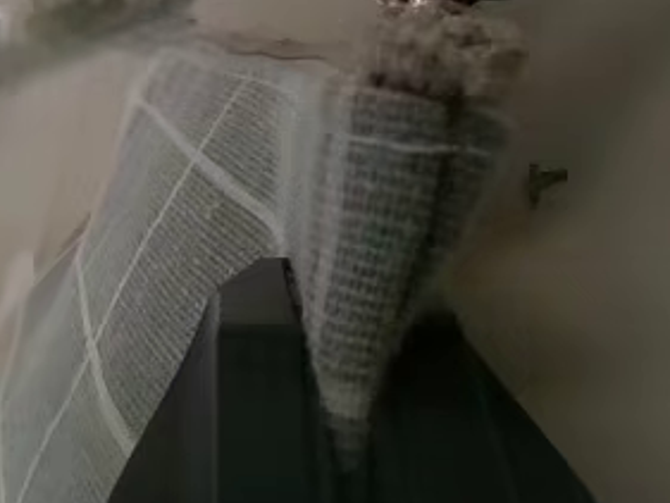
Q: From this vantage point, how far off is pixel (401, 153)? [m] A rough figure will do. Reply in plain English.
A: The distance from the camera to pixel (401, 153) is 0.07 m.
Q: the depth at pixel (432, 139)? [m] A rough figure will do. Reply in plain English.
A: The estimated depth of pixel (432, 139) from the camera is 0.07 m.
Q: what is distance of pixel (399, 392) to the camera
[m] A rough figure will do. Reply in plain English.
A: Looking through the camera, pixel (399, 392) is about 0.07 m away.
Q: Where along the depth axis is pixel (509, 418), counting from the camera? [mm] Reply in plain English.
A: From where the picture was taken, pixel (509, 418) is about 68 mm away.
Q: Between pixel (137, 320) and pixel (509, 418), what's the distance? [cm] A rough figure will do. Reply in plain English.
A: As the crow flies, pixel (137, 320) to pixel (509, 418) is 8 cm.
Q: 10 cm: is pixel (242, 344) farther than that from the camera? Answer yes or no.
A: No.
